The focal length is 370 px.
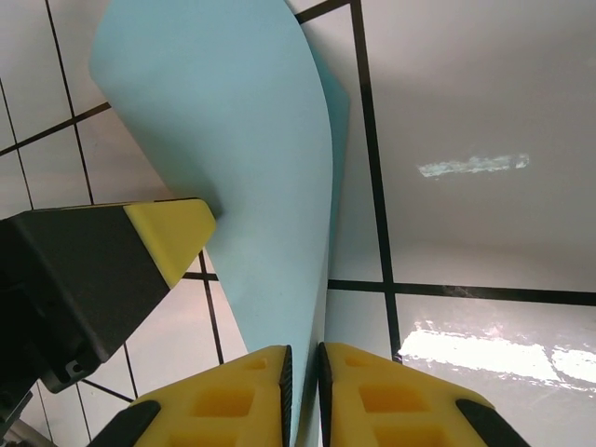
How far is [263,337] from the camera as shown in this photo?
6.89 inches

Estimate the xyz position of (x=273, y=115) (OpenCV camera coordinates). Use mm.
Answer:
(-10, -45, 146)

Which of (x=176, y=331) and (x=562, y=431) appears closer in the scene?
(x=562, y=431)

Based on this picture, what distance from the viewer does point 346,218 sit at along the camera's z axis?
13.7 centimetres

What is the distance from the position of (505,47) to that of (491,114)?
0.018 m

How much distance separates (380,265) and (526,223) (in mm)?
48

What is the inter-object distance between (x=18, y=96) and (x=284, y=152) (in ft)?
0.821

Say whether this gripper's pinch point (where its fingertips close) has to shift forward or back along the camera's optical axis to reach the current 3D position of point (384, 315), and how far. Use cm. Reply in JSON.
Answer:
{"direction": "forward", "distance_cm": 4.4}

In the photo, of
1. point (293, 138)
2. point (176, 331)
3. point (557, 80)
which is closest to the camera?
point (557, 80)

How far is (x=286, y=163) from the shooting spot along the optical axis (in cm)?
14.7

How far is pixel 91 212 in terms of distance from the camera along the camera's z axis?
0.128 m

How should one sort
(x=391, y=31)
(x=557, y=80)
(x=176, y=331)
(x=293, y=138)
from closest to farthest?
1. (x=557, y=80)
2. (x=391, y=31)
3. (x=293, y=138)
4. (x=176, y=331)

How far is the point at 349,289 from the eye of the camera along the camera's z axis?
5.62 inches

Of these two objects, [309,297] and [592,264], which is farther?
[309,297]

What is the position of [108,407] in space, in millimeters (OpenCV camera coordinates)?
(-153, 145, 294)

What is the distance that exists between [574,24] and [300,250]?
0.356 feet

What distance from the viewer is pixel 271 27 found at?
138 millimetres

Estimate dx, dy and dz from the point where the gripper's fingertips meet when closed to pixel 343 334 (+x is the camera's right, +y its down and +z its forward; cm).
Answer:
(1.6, 0.9, 5.6)

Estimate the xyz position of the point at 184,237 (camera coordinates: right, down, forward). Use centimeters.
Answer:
(-4.6, 0.4, 15.1)

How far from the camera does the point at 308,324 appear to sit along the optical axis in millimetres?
155

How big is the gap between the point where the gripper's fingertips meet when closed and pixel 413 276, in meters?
0.054

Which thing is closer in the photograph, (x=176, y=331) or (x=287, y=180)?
(x=287, y=180)

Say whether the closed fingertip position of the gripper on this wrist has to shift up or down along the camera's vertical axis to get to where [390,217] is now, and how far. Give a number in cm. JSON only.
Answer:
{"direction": "up", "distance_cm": 3.8}

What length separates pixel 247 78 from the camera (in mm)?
149

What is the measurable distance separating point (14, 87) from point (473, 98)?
1.053 feet

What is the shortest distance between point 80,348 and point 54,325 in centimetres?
1.3

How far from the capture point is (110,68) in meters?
0.201
